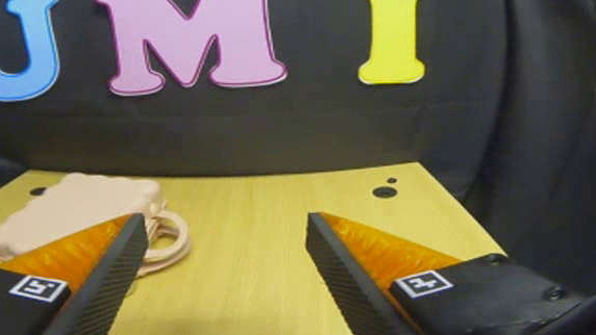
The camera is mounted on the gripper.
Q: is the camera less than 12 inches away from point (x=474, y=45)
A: nope
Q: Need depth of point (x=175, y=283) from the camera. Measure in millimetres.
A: 473
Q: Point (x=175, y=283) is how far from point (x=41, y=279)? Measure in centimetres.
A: 45.2
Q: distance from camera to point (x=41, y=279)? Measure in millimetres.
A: 70
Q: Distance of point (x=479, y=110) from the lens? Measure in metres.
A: 0.834
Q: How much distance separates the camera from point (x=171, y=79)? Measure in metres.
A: 0.608
